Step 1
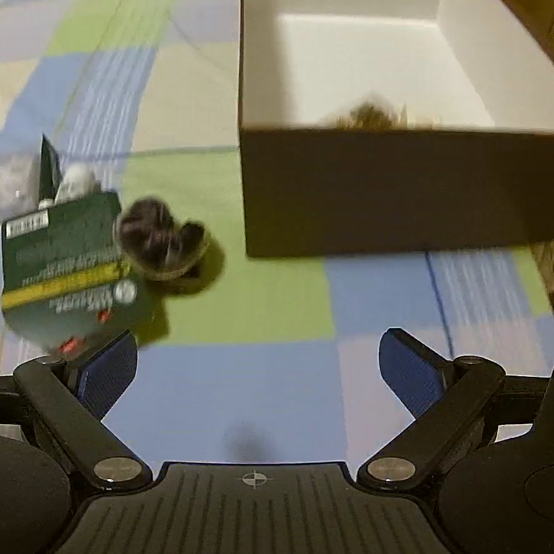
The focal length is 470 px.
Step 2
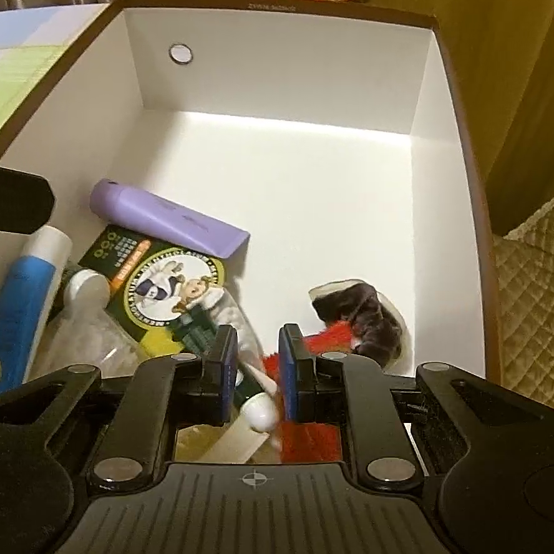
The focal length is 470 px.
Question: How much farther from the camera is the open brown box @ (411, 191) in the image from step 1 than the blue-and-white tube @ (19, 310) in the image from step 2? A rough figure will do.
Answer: 4cm

